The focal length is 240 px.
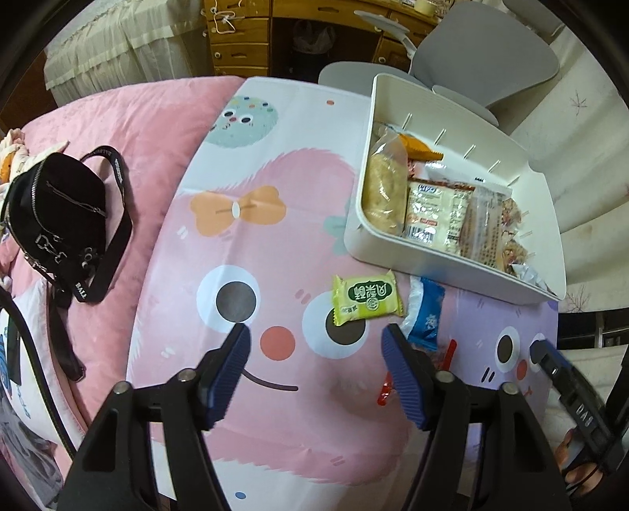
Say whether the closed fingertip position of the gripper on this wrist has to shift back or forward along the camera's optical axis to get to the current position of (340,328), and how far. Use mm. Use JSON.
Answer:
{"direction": "forward", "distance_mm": 105}

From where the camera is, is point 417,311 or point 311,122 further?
point 311,122

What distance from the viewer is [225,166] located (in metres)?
0.268

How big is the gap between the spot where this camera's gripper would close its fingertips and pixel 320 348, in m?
0.108

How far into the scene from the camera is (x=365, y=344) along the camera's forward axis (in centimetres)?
23.3

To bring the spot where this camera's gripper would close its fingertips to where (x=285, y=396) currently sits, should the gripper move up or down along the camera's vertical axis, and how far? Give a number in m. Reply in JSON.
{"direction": "down", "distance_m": 0.092}

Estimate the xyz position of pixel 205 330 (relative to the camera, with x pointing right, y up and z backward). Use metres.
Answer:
(-0.108, -0.064, -0.220)

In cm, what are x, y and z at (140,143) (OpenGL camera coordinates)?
(-40.5, 29.0, -40.6)

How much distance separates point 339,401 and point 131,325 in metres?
0.370

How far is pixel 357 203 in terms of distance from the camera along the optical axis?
0.569 ft

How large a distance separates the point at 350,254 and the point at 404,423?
0.199m

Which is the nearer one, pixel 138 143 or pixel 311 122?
pixel 311 122

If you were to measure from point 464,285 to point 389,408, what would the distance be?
161 mm

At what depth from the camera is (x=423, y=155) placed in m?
0.225

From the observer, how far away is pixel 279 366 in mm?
220

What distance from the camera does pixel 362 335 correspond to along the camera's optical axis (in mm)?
235

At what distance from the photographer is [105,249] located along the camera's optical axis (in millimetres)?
352

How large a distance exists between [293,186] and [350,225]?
94 mm

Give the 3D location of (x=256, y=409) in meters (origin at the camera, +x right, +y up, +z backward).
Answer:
(-0.056, -0.142, -0.205)

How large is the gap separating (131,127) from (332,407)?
72.8cm

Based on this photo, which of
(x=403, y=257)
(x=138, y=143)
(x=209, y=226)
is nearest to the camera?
(x=403, y=257)

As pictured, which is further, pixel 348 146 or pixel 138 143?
pixel 138 143

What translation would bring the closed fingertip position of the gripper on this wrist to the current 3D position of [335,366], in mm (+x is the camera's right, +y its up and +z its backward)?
(22, -63, -94)

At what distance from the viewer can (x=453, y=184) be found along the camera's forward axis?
0.191 meters

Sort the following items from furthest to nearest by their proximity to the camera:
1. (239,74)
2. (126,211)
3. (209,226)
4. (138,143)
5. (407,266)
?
(239,74), (138,143), (126,211), (209,226), (407,266)

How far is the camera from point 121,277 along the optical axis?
1.104 feet

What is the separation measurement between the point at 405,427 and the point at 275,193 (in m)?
0.305
